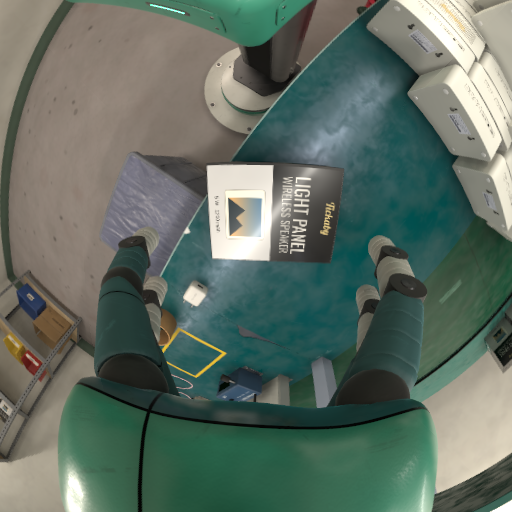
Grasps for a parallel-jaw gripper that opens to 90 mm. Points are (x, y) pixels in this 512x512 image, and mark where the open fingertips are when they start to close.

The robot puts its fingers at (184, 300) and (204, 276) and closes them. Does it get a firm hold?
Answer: Yes

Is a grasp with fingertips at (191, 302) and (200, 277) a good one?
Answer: Yes

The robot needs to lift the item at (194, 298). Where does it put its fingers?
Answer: [[184, 283], [208, 298]]

